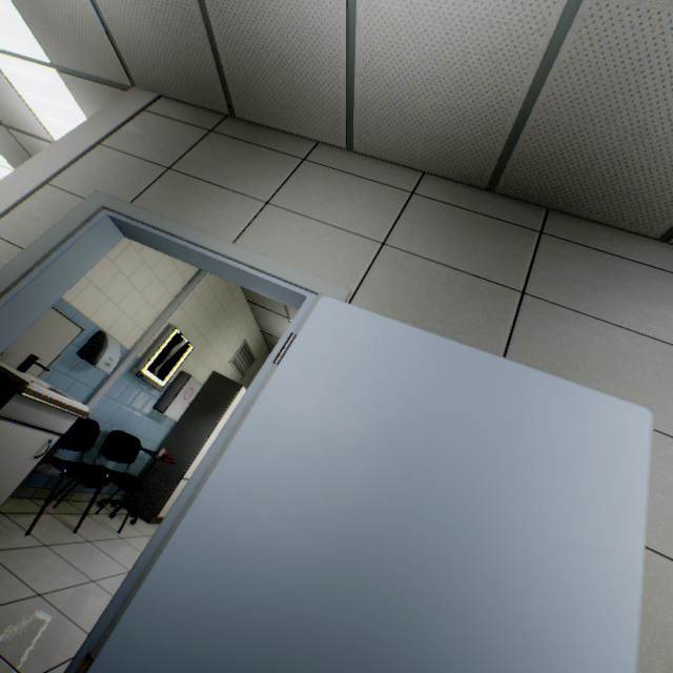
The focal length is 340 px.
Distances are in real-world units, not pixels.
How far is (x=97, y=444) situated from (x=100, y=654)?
10.9 ft

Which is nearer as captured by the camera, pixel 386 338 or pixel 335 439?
pixel 335 439

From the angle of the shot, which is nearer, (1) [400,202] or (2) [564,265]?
(2) [564,265]

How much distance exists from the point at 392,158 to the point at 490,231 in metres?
0.84

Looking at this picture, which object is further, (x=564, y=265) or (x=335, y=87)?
(x=335, y=87)

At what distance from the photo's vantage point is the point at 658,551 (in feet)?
4.13

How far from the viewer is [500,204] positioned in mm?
2137

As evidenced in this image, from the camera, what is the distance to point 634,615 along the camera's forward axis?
100cm

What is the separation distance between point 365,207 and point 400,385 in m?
1.26

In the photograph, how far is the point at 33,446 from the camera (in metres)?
2.42

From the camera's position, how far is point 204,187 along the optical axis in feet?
7.43

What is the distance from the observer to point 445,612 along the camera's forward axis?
104 cm

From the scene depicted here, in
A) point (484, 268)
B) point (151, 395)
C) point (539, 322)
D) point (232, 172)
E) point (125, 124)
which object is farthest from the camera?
point (151, 395)

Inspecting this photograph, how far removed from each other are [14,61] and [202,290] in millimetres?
2741

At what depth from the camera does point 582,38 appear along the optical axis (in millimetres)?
1445

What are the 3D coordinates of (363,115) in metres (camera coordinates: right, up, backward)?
(0.17, 1.41, -2.15)

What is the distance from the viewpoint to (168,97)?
2758 mm

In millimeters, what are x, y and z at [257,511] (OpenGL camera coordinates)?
(-292, -644, -1237)

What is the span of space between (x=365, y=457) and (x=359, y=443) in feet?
0.20

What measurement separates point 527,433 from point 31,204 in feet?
10.3

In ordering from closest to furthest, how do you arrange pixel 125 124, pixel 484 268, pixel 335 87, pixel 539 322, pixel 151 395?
pixel 539 322 < pixel 484 268 < pixel 335 87 < pixel 125 124 < pixel 151 395

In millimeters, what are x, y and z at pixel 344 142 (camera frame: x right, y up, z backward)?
(55, 1363, -2363)

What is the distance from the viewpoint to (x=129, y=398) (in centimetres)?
394
